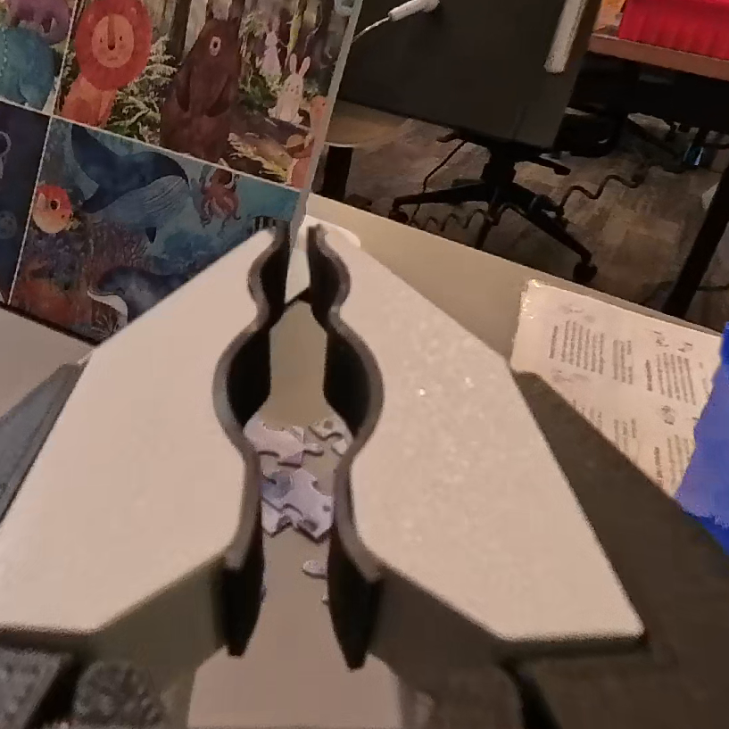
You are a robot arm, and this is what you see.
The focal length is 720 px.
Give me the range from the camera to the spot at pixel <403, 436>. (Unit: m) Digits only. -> 0.086
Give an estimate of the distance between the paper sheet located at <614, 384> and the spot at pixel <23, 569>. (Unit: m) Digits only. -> 0.424
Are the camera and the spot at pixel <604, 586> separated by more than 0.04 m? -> Yes.
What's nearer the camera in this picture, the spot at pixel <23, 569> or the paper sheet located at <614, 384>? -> spot at pixel <23, 569>
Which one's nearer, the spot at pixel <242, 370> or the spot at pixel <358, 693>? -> spot at pixel <242, 370>
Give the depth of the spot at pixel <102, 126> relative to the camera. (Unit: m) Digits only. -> 0.359
